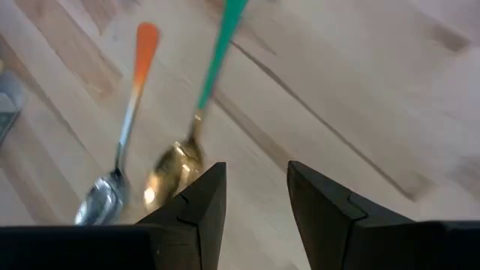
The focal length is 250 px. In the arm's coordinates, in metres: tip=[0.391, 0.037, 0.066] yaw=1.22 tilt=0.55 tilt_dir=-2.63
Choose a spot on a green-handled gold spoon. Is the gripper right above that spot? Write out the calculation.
Green-handled gold spoon: at (196, 112)
Going straight down, the gripper lands at: (296, 159)
Error right in the image ≈ -0.082 m
Error up in the image ≈ 0.035 m
Image right, in the arm's axes = (cos(yaw), sin(yaw)) = (cos(1.22), sin(1.22)) = (0.344, 0.939)
Image up, in the arm's axes = (-sin(yaw), cos(yaw)) = (-0.939, 0.344)
Move = error right × image right + error up × image up = -0.082 × (0.344, 0.939) + 0.035 × (-0.939, 0.344) = (-0.061, -0.065) m
Goal = tip + move = (0.391, 0.037) + (-0.061, -0.065) = (0.330, -0.028) m
Length of the move = √((-0.061)² + (-0.065)²) = 0.089 m
Lined up (within 0.02 m)? 0.089 ≥ 0.02, so no
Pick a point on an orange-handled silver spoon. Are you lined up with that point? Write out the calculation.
Orange-handled silver spoon: at (125, 123)
Going straight down, the gripper lands at: (296, 159)
Error right in the image ≈ -0.160 m
Error up in the image ≈ 0.028 m
Image right, in the arm's axes = (cos(yaw), sin(yaw)) = (cos(1.22), sin(1.22)) = (0.344, 0.939)
Image up, in the arm's axes = (-sin(yaw), cos(yaw)) = (-0.939, 0.344)
Move = error right × image right + error up × image up = -0.160 × (0.344, 0.939) + 0.028 × (-0.939, 0.344) = (-0.081, -0.141) m
Goal = tip + move = (0.391, 0.037) + (-0.081, -0.141) = (0.310, -0.104) m
Length of the move = √((-0.081)² + (-0.141)²) = 0.163 m
Lined up (within 0.02 m)? 0.163 ≥ 0.02, so no
